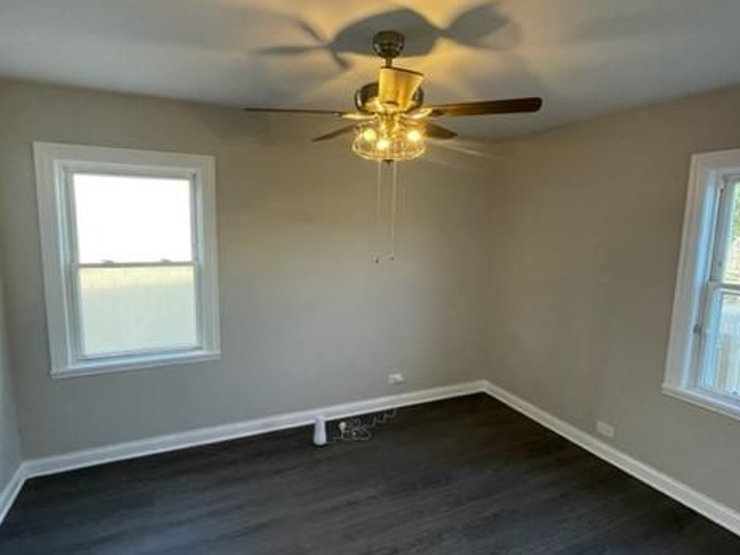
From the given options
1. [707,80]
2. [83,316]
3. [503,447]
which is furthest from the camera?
[503,447]

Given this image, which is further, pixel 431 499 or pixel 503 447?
pixel 503 447

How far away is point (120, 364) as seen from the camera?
2.90 metres

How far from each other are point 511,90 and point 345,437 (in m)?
2.69

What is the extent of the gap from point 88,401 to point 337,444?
5.74 feet

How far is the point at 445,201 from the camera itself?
3.94m

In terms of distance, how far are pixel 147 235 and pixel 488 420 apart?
121 inches

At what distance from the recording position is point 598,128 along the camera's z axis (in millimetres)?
3156

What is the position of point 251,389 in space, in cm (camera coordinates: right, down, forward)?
(-93, 87, 334)

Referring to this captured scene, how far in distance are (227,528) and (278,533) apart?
11.4 inches

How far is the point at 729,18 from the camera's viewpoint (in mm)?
1698

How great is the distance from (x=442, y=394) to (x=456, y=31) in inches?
126

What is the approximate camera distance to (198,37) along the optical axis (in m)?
1.88

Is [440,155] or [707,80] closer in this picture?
[707,80]

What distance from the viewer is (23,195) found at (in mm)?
2525

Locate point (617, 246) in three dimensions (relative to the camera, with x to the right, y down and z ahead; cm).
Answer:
(172, -22, 309)

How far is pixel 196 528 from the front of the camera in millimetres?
2377

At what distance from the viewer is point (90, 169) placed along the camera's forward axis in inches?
107

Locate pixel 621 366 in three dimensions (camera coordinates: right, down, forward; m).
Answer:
(1.75, 0.62, 3.11)

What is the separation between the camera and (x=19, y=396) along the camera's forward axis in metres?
2.67

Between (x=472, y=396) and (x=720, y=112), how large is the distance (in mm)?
2886

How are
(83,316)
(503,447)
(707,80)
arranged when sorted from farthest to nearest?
(503,447) → (83,316) → (707,80)

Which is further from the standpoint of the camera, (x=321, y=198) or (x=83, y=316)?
(x=321, y=198)
